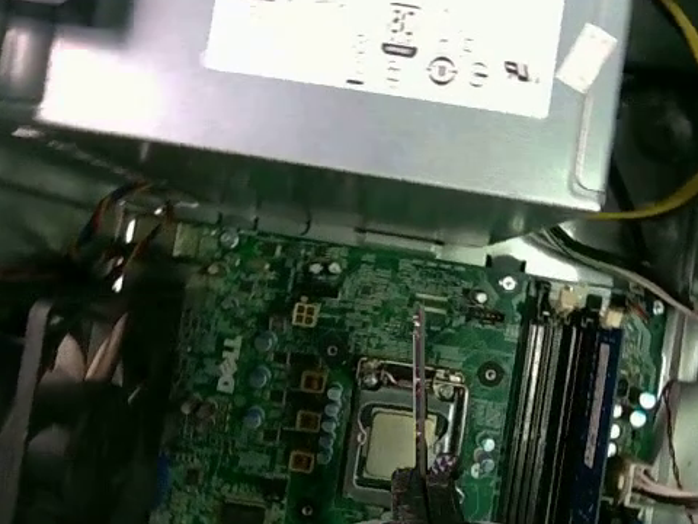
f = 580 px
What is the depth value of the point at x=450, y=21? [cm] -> 13.0
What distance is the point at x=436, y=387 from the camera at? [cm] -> 26.6
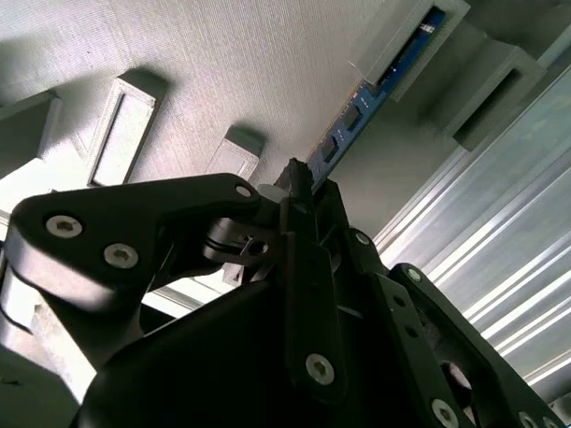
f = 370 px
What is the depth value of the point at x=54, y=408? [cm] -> 163.7
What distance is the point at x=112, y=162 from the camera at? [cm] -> 16.2
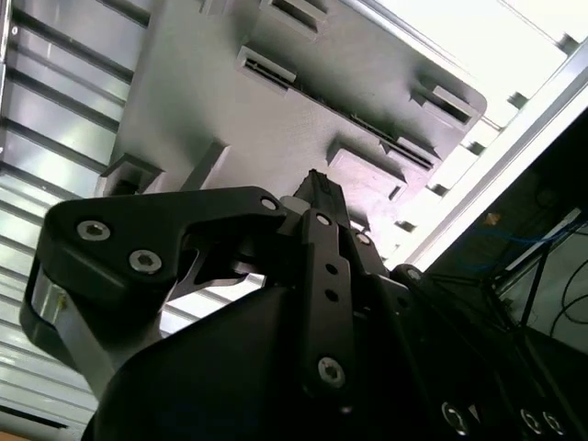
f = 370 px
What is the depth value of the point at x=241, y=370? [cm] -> 6.6
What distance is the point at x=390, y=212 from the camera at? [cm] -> 28.5
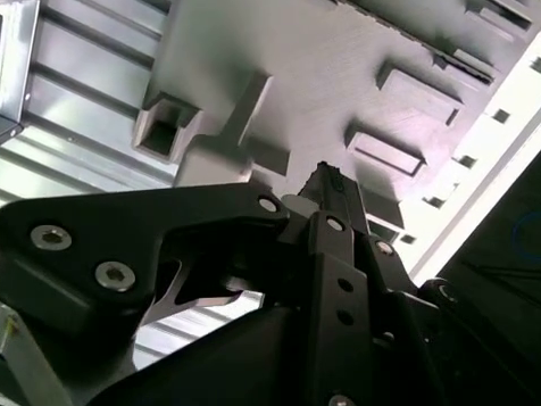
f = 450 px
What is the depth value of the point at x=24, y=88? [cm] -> 32.7
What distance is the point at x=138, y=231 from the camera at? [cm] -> 8.9
